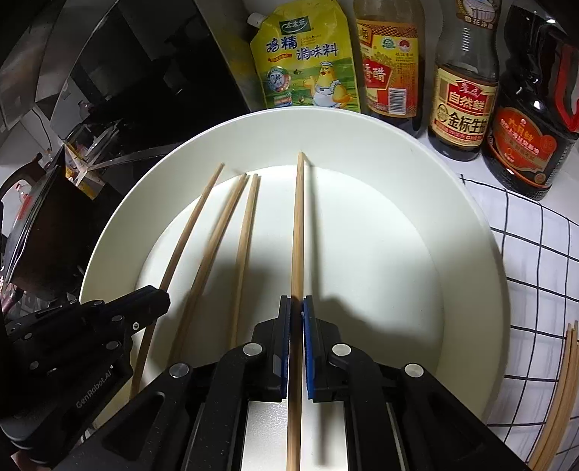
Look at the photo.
Does the seasoning pouch at x=305, y=65 sit beyond the 0.4 metres mark from the camera?
A: No
B: Yes
-> A
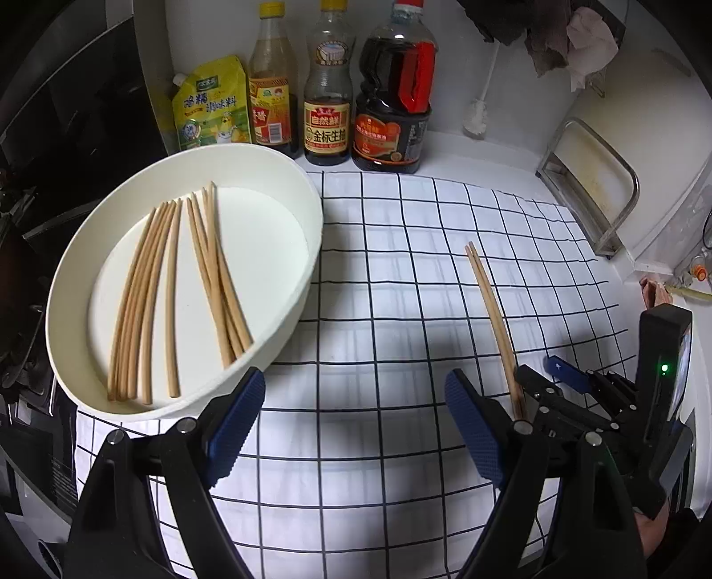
Does point x=422, y=267 sit beyond the 0.1 metres mark from the camera?
A: No
B: Yes
-> B
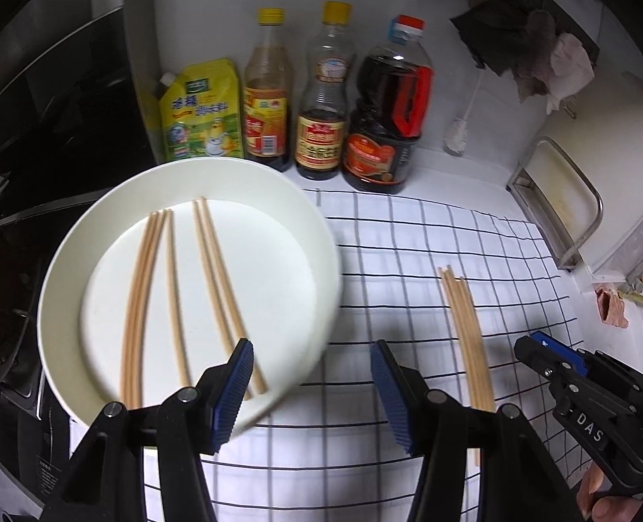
Does point x=304, y=234 sit beyond the 0.6 metres mark from the camera?
A: No
B: Yes
-> A
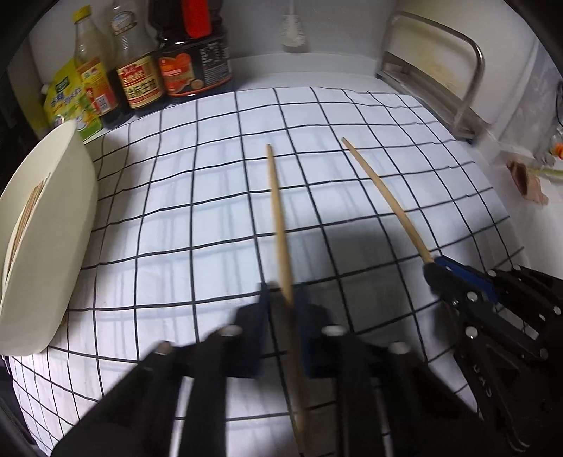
Does the checked cloth at x=197, y=197 sit beyond the 0.094 metres mark from the camera?
A: Yes
B: No
-> A
